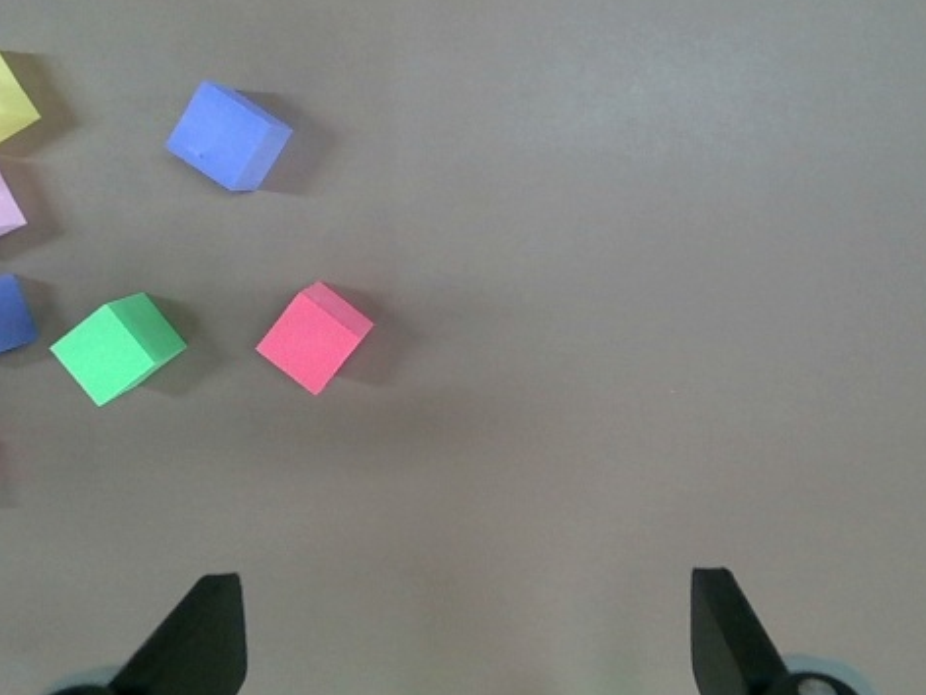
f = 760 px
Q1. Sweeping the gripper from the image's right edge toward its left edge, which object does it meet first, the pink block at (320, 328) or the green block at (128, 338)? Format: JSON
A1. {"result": "the pink block"}

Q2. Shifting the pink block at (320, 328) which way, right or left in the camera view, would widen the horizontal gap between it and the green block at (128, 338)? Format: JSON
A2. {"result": "right"}

